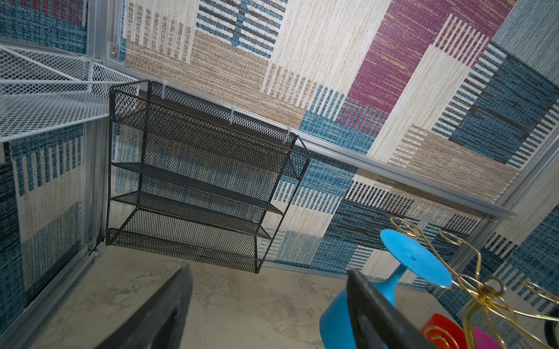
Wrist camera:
* **nearer the camera, the surface at (336, 256) or the surface at (393, 131):** the surface at (393, 131)
* **range to the surface at (173, 86):** 38.5 cm
* **which nearer the surface at (483, 18) or the surface at (427, 218):** the surface at (483, 18)
* **the surface at (90, 20) depth (from camera):** 33.6 cm
* **the surface at (281, 268) distance from viewpoint:** 62.7 cm
